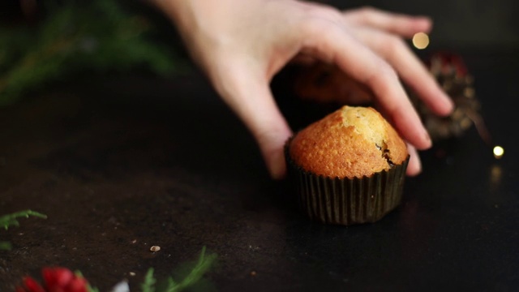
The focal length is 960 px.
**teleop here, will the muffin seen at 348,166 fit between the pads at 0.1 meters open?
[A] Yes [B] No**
[A]

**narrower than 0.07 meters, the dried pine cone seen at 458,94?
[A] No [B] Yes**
[B]

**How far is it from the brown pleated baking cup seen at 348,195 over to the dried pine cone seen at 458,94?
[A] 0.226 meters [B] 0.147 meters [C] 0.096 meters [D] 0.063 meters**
[B]

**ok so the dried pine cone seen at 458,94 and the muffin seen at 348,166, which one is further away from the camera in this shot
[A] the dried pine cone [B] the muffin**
[A]

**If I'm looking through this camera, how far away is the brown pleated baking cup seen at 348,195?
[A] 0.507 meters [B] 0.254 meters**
[A]

